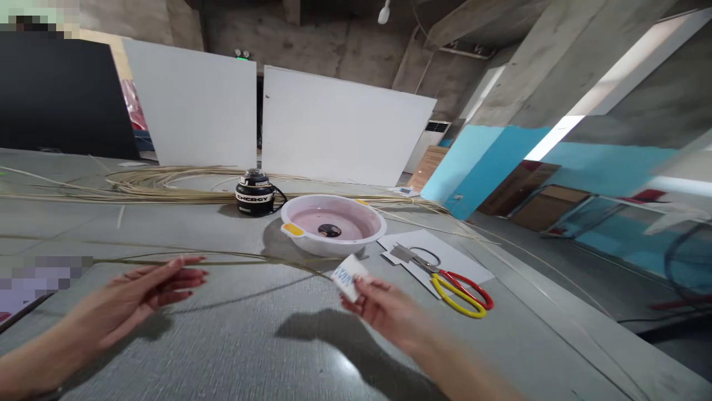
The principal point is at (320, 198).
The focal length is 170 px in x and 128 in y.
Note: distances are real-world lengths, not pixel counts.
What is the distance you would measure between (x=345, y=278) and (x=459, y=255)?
0.506 m

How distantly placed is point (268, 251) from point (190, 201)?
0.396m

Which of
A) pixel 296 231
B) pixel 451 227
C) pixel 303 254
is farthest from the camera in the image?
pixel 451 227

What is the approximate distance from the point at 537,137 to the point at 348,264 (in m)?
3.157

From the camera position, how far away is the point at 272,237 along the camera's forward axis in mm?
491

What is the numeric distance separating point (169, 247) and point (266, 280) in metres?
0.259

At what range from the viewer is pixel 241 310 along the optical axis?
29.5cm

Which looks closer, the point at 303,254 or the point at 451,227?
the point at 303,254

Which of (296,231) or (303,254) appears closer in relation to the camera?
(296,231)

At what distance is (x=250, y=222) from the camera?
0.560 m

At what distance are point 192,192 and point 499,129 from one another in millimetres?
2912

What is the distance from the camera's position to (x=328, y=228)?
52.9 cm

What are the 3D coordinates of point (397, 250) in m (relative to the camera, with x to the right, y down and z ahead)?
(0.219, 0.195, 0.495)

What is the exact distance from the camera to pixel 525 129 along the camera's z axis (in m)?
1.892

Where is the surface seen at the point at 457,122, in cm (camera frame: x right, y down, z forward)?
(459.6, -337.7, 583.9)

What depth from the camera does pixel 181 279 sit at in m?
0.225

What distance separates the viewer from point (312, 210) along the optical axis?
1.990 ft

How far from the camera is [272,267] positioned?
0.388m

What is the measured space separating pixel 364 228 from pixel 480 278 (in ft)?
1.116

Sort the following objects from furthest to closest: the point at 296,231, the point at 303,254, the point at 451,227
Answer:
the point at 451,227, the point at 303,254, the point at 296,231

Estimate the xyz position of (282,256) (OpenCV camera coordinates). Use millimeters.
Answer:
(-91, 183, 418)

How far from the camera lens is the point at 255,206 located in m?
0.539
